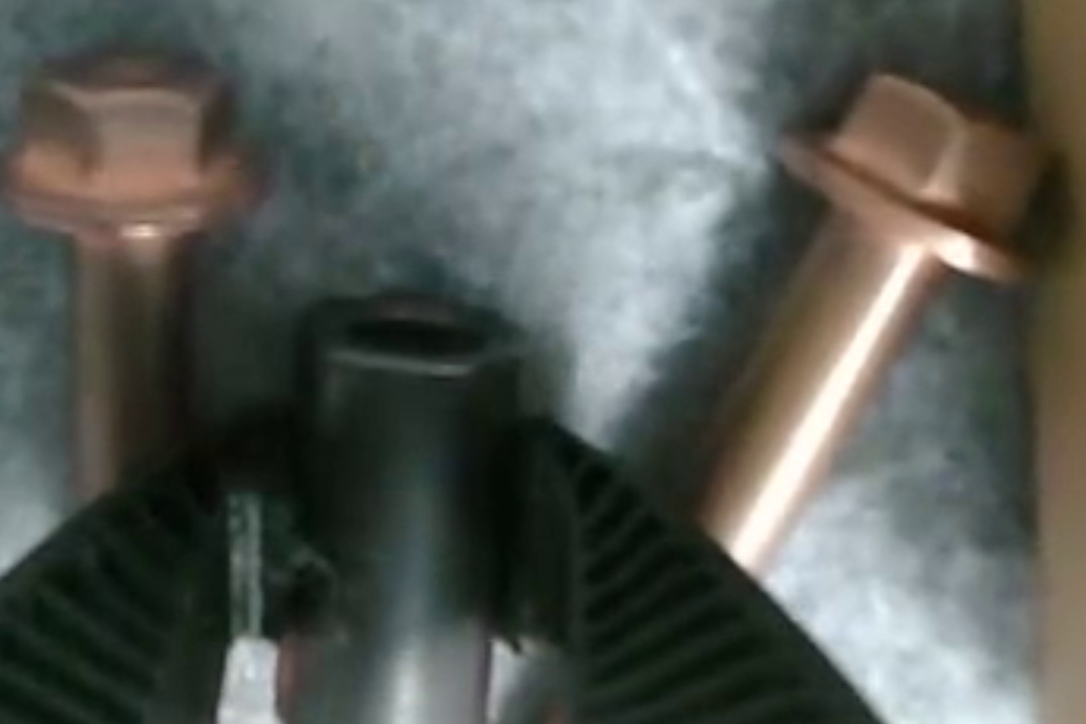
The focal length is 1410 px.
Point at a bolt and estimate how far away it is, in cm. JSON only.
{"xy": [124, 158], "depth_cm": 9.9}
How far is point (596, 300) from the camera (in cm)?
11.1
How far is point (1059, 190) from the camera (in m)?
0.100
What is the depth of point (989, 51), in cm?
10.5
